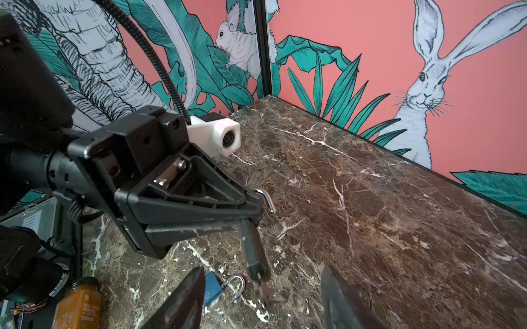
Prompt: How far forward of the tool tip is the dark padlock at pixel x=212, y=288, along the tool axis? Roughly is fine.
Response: 13 cm

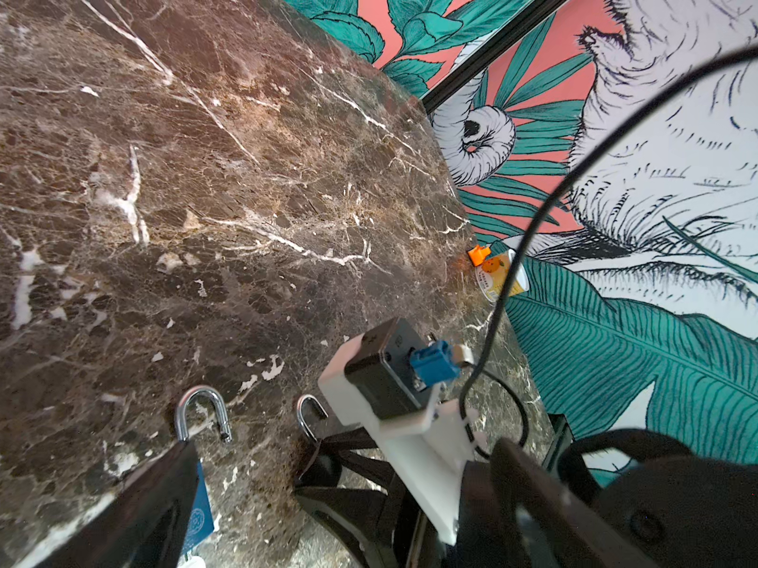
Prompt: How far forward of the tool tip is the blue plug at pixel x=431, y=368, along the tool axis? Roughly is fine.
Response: 4 cm

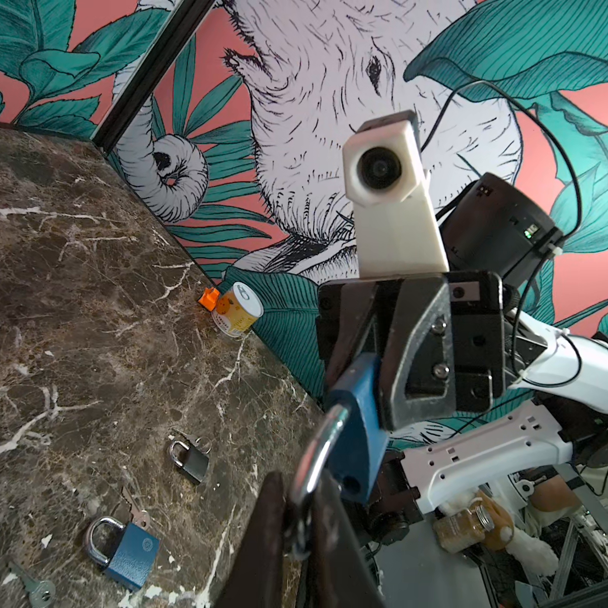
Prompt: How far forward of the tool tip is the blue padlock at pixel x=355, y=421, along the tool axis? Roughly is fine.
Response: 2 cm

